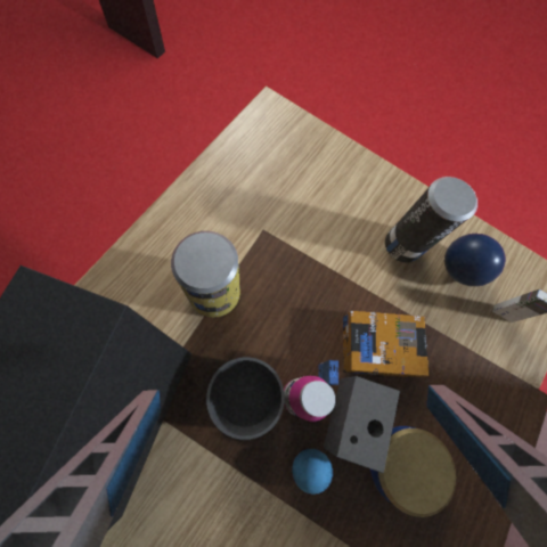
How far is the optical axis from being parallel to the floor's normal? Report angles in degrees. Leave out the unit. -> 19
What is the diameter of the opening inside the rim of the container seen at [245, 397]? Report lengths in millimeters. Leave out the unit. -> 73
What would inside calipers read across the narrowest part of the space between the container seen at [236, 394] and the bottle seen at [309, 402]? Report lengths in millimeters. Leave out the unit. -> 4
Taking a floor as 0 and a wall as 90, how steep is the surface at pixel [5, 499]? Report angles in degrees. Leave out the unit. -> 0
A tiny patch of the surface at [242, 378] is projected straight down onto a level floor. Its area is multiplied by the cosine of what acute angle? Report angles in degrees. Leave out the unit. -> 0
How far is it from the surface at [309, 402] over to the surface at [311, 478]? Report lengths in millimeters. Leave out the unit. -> 106
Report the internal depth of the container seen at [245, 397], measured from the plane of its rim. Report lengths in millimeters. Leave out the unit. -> 64
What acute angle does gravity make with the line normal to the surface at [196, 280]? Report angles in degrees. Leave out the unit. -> 1
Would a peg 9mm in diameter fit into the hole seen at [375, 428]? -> yep
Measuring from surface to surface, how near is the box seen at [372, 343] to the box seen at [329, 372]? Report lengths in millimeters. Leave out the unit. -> 20
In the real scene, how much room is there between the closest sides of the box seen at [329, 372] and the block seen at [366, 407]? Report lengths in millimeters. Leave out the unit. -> 14
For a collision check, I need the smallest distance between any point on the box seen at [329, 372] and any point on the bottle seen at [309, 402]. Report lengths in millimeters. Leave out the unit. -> 5
